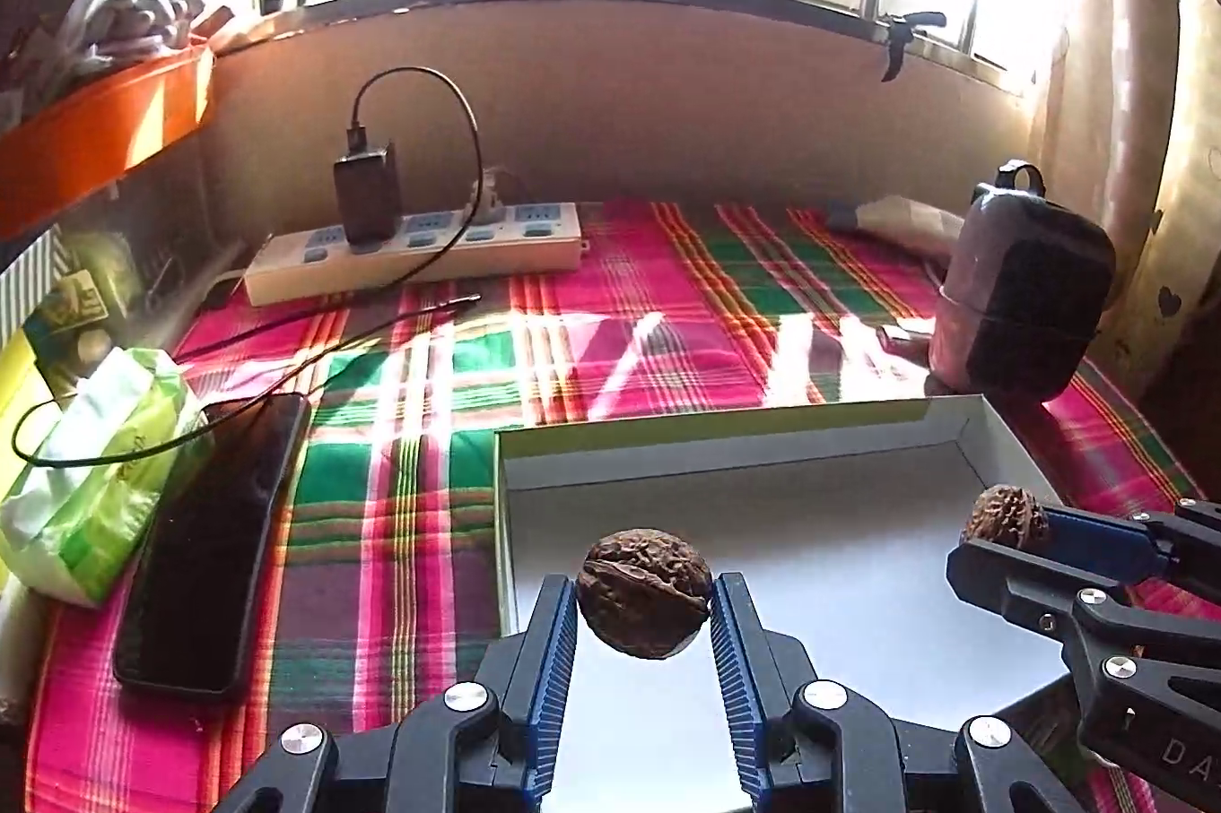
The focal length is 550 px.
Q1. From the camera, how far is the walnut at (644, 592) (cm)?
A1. The walnut at (644, 592) has a depth from the camera of 11.1cm.

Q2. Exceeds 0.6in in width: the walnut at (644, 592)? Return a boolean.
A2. true

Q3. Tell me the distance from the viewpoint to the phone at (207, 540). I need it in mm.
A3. The distance from the camera to the phone at (207, 540) is 185mm.

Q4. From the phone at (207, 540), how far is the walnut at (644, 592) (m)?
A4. Going straight from the phone at (207, 540) to the walnut at (644, 592) covers 0.205m.

